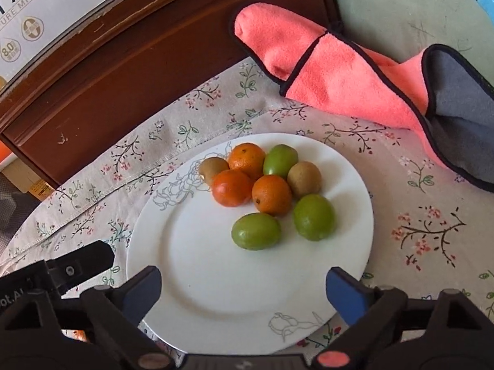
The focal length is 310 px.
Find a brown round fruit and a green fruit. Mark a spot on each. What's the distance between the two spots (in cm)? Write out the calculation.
Brown round fruit: at (305, 180), depth ≈ 22.3 cm
Green fruit: at (255, 231), depth ≈ 21.3 cm
Offset across the image ≈ 5.3 cm
Depth offset = 22.3 − 21.3 = 1.0 cm
Total distance = √(offset across the image² + depth offset²) = √(5.3² + 1.0²) = 5.4 cm
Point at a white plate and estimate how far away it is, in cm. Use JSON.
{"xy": [227, 300], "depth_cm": 21.2}
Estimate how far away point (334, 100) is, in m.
0.296
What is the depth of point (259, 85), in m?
0.337
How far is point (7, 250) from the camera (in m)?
0.364
